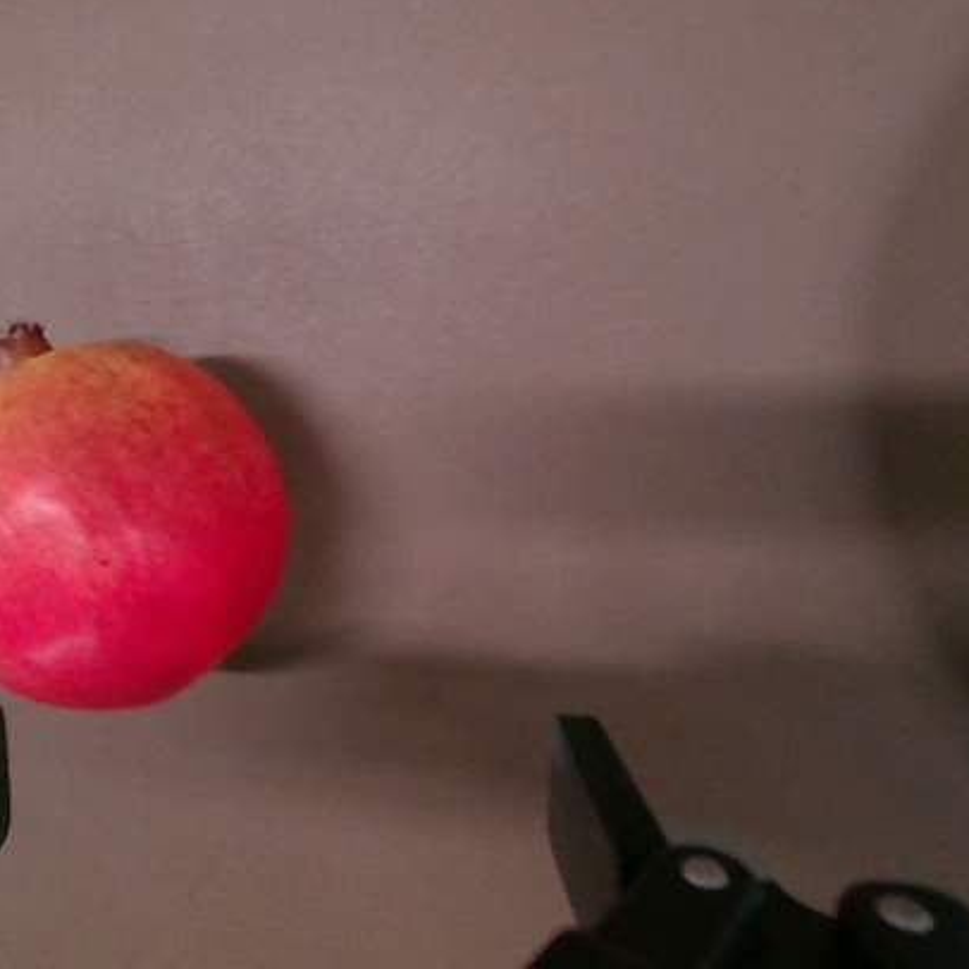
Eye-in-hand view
Question: To slide the pomegranate toward the centre of the photo, which side of it should I push, left or right? Format: JSON
Answer: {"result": "left"}

Question: Dragging the pomegranate to the left in the image: toward the centre or away from the centre? Format: JSON
Answer: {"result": "away from the centre"}

